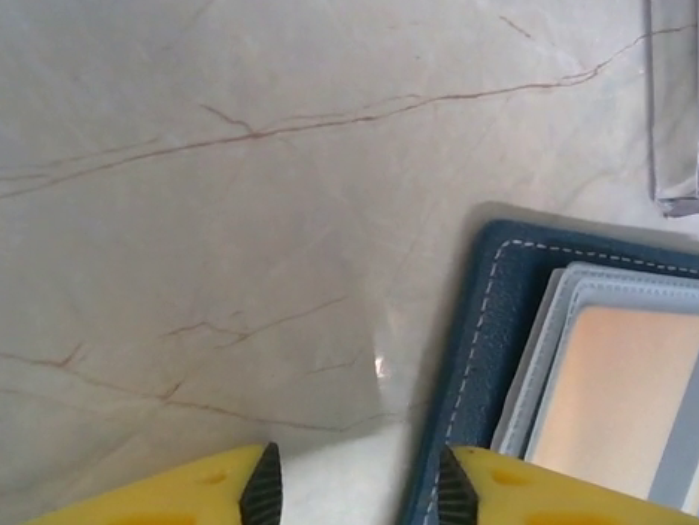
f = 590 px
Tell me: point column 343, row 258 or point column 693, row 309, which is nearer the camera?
Point column 343, row 258.

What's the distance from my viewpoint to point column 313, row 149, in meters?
About 0.083 m.

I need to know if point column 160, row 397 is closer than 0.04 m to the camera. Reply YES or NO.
NO.

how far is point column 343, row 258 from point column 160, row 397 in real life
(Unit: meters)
About 0.034 m.

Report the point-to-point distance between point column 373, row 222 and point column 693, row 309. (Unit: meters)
About 0.068 m.

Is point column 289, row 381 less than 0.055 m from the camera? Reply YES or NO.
NO.

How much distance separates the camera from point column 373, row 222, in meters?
About 0.090 m.

